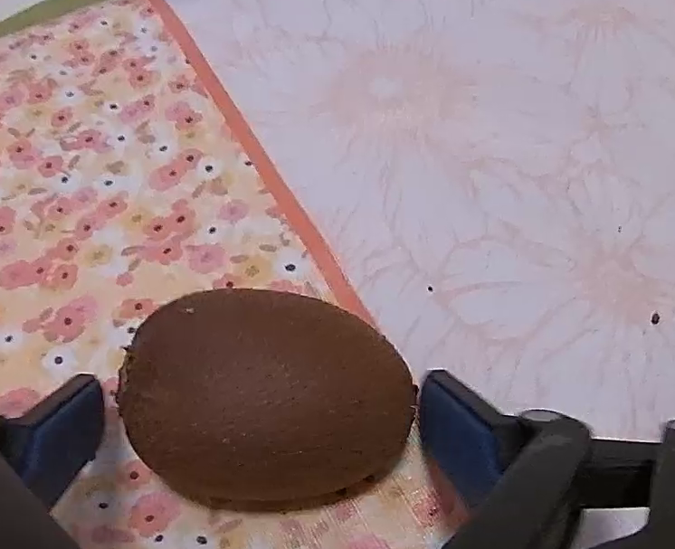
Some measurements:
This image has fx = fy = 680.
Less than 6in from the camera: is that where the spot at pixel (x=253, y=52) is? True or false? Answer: False
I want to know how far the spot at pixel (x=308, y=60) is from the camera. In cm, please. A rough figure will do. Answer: 23cm
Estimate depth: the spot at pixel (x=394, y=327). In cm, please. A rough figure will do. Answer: 18cm
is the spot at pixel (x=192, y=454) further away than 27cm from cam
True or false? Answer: False
